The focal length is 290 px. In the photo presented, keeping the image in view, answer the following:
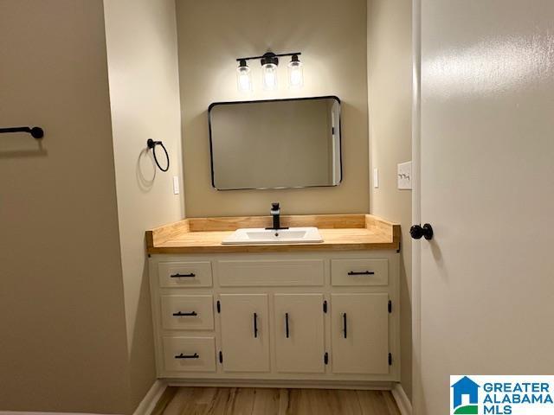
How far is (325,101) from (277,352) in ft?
5.37

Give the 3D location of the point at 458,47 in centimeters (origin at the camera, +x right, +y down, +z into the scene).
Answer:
(52, -46, 82)

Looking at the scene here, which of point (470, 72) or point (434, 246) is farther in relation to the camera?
point (434, 246)

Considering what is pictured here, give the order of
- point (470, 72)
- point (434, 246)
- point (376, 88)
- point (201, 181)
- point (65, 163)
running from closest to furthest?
point (470, 72) → point (434, 246) → point (65, 163) → point (376, 88) → point (201, 181)

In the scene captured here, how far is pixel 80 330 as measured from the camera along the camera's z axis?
138 cm

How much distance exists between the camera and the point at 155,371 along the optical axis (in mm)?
1619

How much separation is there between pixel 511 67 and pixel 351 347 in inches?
56.0

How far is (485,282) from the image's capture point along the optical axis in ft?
2.43

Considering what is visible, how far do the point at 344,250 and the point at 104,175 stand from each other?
122 cm

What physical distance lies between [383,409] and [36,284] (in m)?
1.83

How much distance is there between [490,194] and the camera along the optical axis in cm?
71

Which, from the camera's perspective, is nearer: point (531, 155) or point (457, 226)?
point (531, 155)

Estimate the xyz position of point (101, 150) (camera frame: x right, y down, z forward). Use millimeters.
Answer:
(-789, -255, 1302)

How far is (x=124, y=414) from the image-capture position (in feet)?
4.56

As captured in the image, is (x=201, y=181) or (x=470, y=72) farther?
(x=201, y=181)

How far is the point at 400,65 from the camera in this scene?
1344 mm

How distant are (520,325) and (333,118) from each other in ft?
5.44

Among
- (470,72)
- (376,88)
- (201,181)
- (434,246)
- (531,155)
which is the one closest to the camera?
(531,155)

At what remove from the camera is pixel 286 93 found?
2045mm

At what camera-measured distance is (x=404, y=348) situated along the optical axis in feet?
4.79

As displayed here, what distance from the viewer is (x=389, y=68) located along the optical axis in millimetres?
1509

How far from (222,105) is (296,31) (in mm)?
719

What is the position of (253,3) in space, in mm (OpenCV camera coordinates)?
(-165, -1413, 2004)
